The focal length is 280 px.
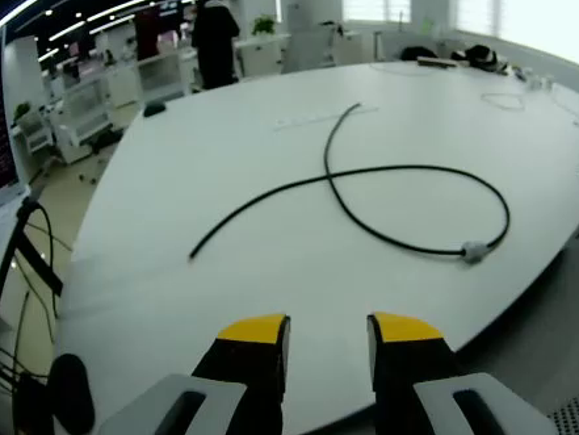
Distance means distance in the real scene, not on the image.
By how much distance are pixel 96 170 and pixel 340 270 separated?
2.685 metres

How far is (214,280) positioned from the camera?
13.10 inches

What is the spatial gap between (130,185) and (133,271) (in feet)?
0.848

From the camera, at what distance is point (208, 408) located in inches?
2.21

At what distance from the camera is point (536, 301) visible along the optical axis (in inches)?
9.78

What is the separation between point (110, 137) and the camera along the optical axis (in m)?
2.562

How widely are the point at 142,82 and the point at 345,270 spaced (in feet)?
8.223

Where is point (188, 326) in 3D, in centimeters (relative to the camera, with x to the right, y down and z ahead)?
(-11.5, 12.2, 27.9)

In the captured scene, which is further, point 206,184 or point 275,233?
point 206,184

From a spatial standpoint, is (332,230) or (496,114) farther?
(496,114)

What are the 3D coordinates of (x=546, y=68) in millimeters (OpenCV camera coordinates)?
(2084, -1181, 1270)

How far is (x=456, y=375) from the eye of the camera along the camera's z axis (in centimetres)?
6.2

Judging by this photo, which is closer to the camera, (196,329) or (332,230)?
(196,329)

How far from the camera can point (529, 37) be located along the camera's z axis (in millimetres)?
1309

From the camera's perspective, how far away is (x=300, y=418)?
19.9 cm

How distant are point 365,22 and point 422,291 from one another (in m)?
4.399

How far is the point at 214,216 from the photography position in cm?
43.6
